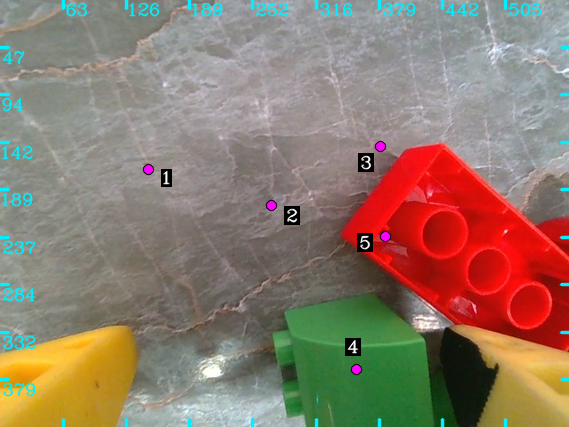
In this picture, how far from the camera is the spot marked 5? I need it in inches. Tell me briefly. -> 3.8in.
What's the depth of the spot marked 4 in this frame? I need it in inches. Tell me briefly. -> It's roughly 3.1in from the lens.
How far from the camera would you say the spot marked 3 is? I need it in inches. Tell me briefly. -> 4.1in or so.
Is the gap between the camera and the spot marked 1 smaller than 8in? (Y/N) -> Y
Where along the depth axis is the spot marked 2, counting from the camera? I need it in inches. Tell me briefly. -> I'd estimate 4.0in.
